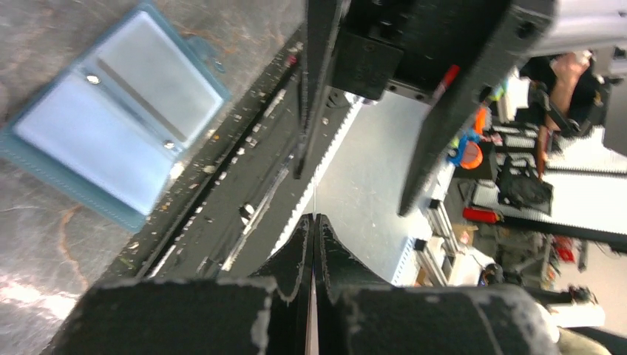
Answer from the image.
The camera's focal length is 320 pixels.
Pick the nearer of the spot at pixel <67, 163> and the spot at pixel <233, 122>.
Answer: the spot at pixel <67, 163>
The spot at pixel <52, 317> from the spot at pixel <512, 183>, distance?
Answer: around 419.8 cm
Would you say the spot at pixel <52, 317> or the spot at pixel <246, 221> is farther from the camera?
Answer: the spot at pixel <246, 221>
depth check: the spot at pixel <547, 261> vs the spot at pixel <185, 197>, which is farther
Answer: the spot at pixel <547, 261>
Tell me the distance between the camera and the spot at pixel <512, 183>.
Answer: around 365.8 cm
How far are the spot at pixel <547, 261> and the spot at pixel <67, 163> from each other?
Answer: around 454.7 cm
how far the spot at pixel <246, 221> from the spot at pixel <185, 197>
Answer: around 7.1 cm
